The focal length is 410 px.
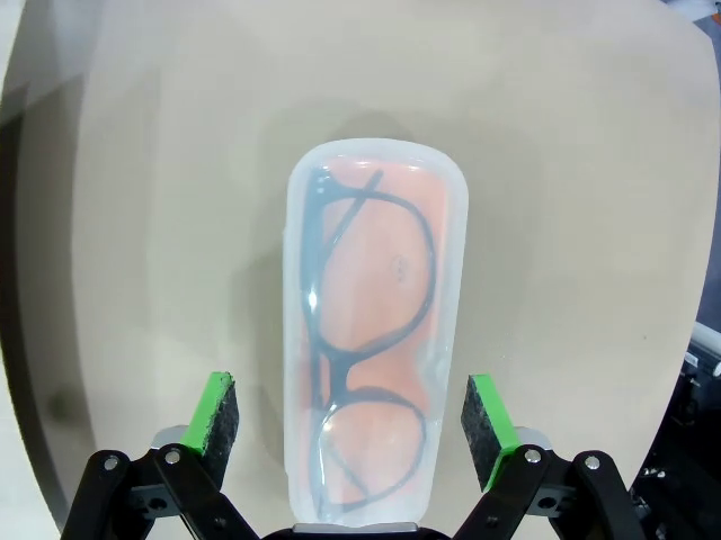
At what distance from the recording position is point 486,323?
16.7 cm

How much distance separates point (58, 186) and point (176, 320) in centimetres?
8.6

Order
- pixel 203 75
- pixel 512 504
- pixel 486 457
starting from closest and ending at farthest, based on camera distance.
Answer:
pixel 512 504 → pixel 486 457 → pixel 203 75

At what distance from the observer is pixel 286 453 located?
177mm

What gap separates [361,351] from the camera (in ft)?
0.49

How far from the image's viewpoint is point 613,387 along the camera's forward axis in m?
0.18

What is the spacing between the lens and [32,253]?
0.498 ft

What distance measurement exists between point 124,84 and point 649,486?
159.3 cm

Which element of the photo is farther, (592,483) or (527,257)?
(527,257)

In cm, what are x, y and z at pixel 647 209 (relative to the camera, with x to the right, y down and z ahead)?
(13.5, -3.2, 15.8)

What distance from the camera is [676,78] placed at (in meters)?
0.14

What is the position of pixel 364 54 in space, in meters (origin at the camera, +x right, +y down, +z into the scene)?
(0.001, -0.086, 0.140)

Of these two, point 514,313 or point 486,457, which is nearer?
point 486,457

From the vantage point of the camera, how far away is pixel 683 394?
1.10 m

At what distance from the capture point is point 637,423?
0.18m

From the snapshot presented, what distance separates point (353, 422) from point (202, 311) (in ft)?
0.26

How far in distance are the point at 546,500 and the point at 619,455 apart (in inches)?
5.99

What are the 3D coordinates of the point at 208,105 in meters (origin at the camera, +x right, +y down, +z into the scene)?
(-0.060, -0.068, 0.142)

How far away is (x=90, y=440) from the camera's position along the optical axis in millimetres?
177

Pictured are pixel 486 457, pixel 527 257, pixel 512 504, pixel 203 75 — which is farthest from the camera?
pixel 527 257

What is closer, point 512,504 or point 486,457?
point 512,504

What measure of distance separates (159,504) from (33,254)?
0.14 meters

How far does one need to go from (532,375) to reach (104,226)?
0.20m
